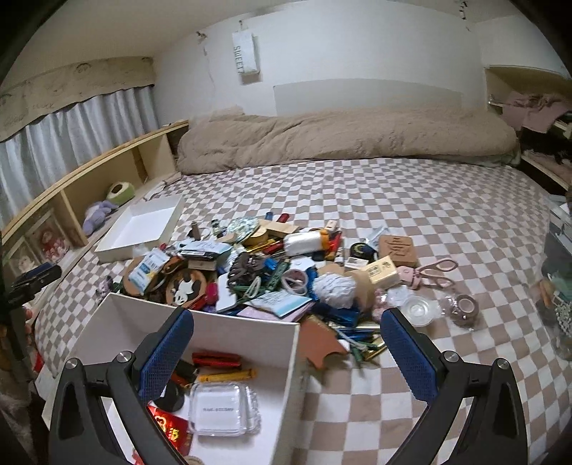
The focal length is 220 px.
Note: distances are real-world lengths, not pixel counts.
How far would I have to move to get from the spot at (x=333, y=135) to the spot at (x=446, y=147) in a straight line? Use a full sentence.
The actual distance between the spot at (x=333, y=135) and the spot at (x=446, y=147) is close to 54.8 centimeters.

distance from camera to the spot at (x=333, y=135)? Use a full sentence.
The range from the camera to the spot at (x=333, y=135) is 93.0 centimeters.

In terms of distance to the camera, which is greater: the spot at (x=324, y=215) or the spot at (x=159, y=91)? Use a full sentence.
Of the spot at (x=324, y=215) and the spot at (x=159, y=91), the camera is farther from the spot at (x=159, y=91).

Measure how far the spot at (x=159, y=91) and the spot at (x=324, y=215) are from each other. Use a full sentence.
A string stretched from the spot at (x=159, y=91) to the spot at (x=324, y=215) would measure 156.0 centimeters.

Of the spot at (x=273, y=90) and the spot at (x=446, y=147), which is a longer way from the camera? Use a full sentence.
As for the spot at (x=273, y=90) and the spot at (x=446, y=147), the farther away is the spot at (x=273, y=90).

